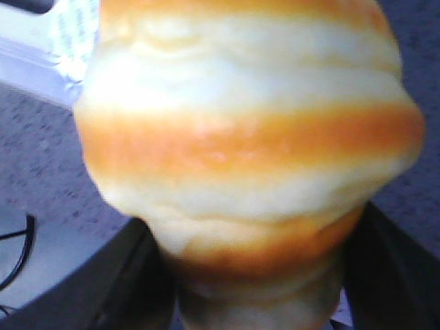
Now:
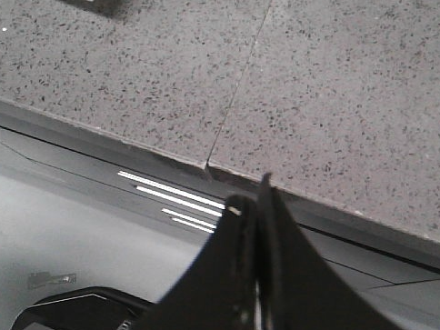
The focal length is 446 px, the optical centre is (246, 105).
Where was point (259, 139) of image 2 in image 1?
hidden
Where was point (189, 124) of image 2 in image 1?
hidden
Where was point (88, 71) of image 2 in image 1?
hidden
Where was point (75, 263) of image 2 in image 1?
hidden
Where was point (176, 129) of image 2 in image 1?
hidden
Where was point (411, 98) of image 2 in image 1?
out of view
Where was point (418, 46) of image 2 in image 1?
out of view
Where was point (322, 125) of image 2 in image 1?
hidden
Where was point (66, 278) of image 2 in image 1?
hidden
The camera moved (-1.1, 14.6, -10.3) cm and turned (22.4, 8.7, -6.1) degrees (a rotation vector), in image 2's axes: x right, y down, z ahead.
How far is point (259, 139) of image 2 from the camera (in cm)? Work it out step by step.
Match in image 1: hidden, so can't triangulate
Depth ≈ 28.5 cm
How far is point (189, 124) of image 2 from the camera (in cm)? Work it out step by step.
Match in image 1: hidden, so can't triangulate
Depth ≈ 29.1 cm
